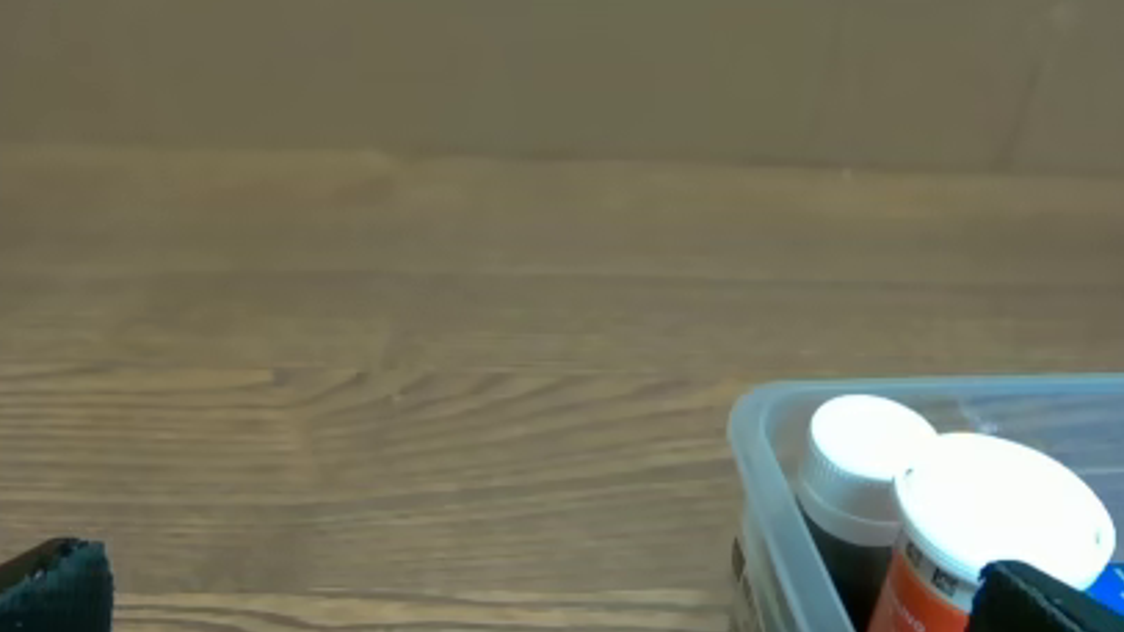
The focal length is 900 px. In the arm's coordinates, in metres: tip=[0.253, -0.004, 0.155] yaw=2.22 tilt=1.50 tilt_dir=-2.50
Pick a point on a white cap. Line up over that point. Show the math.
White cap: pixel (868, 429)
Going straight down, the gripper lands: below the picture
Offset right in the picture ≈ 0.079 m
Offset up in the picture ≈ 0.094 m
Picture right, in the arm's axes = (cos(yaw), sin(yaw)) = (cos(2.22), sin(2.22)) = (-0.605, 0.797)
Picture up, in the arm's axes = (-sin(yaw), cos(yaw)) = (-0.797, -0.605)
Move = offset right × picture right + offset up × picture up = 0.079 × (-0.605, 0.797) + 0.094 × (-0.797, -0.605) = (-0.123, 0.006) m
Goal = tip + move = (0.253, -0.004) + (-0.123, 0.006) = (0.130, 0.002) m
Distance to move = √((-0.123)² + 0.006²) = 0.123 m
Lined up before moving (within 0.02 m)? 0.123 ≥ 0.02, so no
